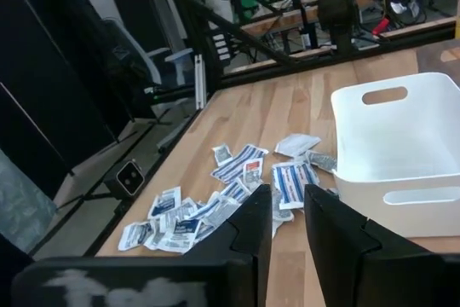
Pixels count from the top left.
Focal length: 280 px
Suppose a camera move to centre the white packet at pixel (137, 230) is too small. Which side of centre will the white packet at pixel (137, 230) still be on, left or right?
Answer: left
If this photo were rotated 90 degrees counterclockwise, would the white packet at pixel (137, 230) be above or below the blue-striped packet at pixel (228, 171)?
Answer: below
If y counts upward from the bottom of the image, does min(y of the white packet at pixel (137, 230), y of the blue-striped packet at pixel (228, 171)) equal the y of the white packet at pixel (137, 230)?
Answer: yes
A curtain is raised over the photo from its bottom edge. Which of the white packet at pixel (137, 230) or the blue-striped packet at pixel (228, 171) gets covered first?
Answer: the white packet
